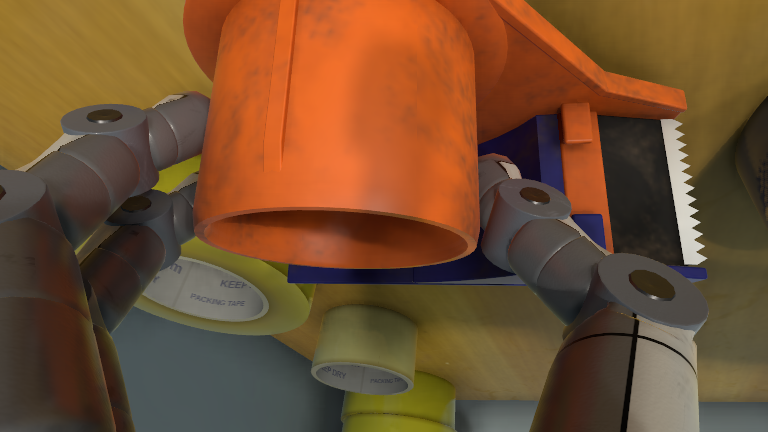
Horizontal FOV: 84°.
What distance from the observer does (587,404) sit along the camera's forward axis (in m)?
0.060

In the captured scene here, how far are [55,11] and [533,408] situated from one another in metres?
0.545

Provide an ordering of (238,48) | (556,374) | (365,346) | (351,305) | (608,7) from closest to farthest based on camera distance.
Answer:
(556,374) < (238,48) < (608,7) < (365,346) < (351,305)

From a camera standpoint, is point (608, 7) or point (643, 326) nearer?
point (643, 326)

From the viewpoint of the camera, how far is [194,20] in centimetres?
11.0

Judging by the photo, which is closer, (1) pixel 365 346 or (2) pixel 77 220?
(2) pixel 77 220

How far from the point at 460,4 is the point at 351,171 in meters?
0.053

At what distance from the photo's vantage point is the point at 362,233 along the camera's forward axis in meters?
0.148

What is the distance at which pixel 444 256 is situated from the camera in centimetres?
12.7

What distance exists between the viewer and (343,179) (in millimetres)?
80

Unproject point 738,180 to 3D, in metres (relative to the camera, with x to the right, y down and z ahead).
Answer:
(0.159, -0.016, 0.193)

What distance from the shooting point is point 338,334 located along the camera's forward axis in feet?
1.103

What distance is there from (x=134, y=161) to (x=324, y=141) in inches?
1.67

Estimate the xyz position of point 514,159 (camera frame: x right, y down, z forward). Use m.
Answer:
(0.048, -0.021, 0.157)

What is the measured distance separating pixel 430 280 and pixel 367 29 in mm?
106

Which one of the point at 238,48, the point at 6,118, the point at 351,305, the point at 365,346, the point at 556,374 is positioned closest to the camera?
the point at 556,374

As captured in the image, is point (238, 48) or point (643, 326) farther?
point (238, 48)

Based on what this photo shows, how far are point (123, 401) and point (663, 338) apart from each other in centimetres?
8.9

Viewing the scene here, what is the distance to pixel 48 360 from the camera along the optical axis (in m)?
0.045

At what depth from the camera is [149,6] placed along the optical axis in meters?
0.159

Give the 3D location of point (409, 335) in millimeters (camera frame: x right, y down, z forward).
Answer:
(21, 97, 350)

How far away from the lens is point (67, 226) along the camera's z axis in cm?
7.3

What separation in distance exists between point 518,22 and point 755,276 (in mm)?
247
